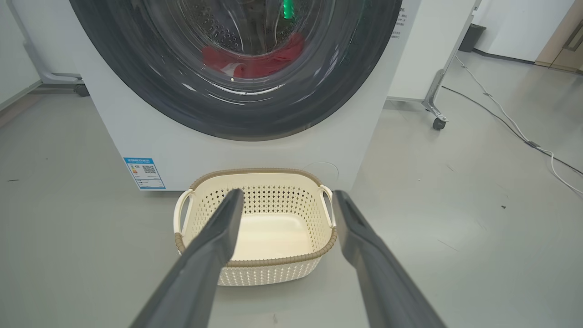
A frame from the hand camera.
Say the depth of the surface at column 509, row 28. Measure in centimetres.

228.9 centimetres.

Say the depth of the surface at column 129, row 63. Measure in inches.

13.5 inches.

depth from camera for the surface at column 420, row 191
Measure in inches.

28.8 inches.

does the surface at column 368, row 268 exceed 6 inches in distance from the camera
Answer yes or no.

No.

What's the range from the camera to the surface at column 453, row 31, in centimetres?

89.8 centimetres.

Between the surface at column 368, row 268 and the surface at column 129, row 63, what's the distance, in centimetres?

44.6 centimetres.

